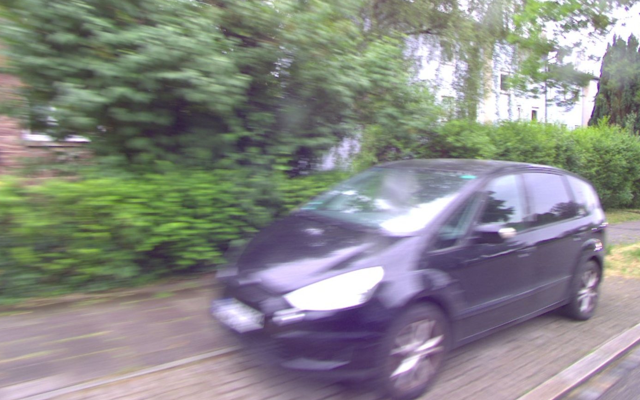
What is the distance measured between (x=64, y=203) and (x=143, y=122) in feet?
4.24

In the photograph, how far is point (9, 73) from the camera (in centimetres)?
574

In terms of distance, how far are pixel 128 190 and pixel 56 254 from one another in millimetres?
984

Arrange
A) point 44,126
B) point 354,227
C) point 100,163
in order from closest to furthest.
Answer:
1. point 354,227
2. point 100,163
3. point 44,126

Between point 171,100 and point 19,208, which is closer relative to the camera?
point 19,208

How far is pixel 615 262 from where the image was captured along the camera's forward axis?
302 inches

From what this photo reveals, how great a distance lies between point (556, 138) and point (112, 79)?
13780 mm

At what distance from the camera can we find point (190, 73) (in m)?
5.14

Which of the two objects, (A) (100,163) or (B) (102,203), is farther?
(A) (100,163)

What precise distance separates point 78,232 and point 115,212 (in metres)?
0.44

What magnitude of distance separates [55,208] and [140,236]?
1.14m

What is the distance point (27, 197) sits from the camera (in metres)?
5.35

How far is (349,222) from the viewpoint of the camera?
364 centimetres

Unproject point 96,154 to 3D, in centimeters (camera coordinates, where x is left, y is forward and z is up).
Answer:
(319, 662, 64)

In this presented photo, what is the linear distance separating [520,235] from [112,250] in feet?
14.6

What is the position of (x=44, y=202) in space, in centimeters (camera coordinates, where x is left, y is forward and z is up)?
(296, 503, -2)

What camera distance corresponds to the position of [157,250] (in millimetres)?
5672

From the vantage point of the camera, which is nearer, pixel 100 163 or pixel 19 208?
pixel 19 208

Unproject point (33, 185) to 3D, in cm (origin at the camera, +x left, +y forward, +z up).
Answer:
(326, 531, 17)

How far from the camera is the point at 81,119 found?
547 centimetres

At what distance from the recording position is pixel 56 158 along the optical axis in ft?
20.0

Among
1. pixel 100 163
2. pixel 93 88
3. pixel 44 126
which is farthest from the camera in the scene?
pixel 44 126

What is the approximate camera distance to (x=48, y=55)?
5.85 meters
